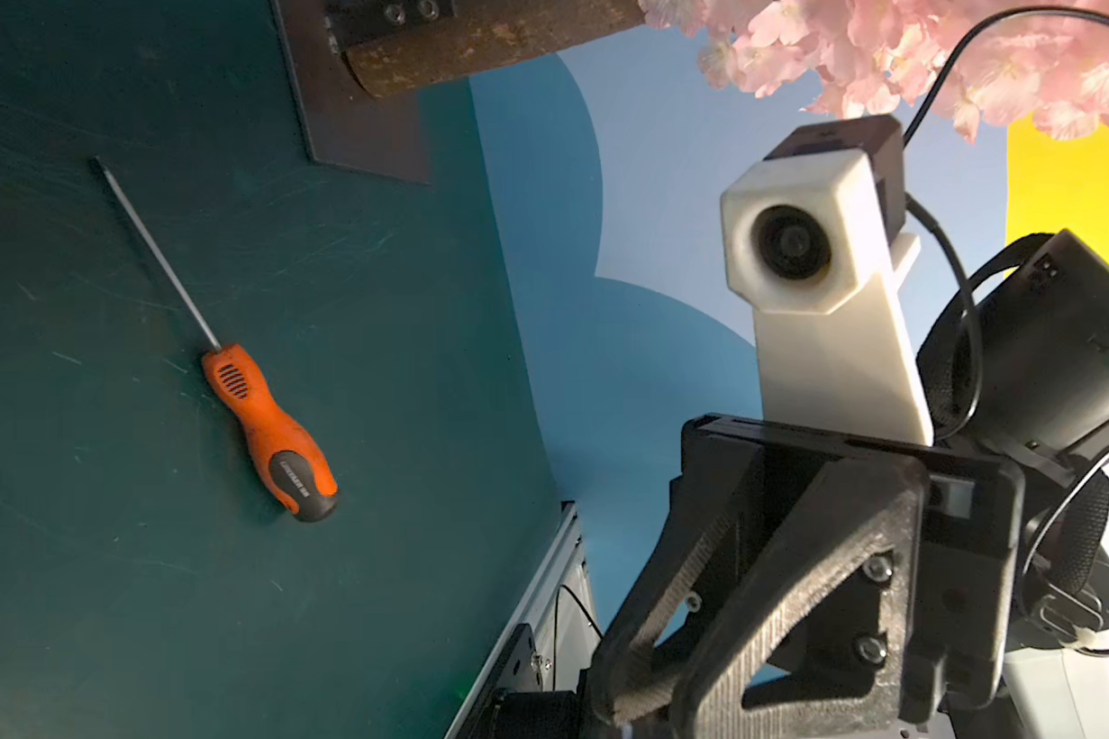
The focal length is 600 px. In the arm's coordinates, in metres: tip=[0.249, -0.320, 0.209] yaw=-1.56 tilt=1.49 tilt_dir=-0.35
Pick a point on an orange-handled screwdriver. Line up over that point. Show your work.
Orange-handled screwdriver: pixel (268, 426)
Going straight down, the gripper lands: left of the picture
Error right in the picture ≈ 0.060 m
Error up in the picture ≈ 0.136 m
Picture right, in the arm's axes = (cos(yaw), sin(yaw)) = (cos(-1.56), sin(-1.56)) = (0.011, -1.000)
Picture up, in the arm's axes = (-sin(yaw), cos(yaw)) = (1.000, 0.011)
Move = error right * picture right + error up * picture up = 0.060 * (0.011, -1.000) + 0.136 * (1.000, 0.011) = (0.137, -0.059) m
Goal = tip + move = (0.249, -0.320) + (0.137, -0.059) = (0.386, -0.379) m
Distance to move = sqrt(0.137^2 + (-0.059)^2) = 0.149 m
Already lined up (within 0.02 m)? 0.149 >= 0.02, so no
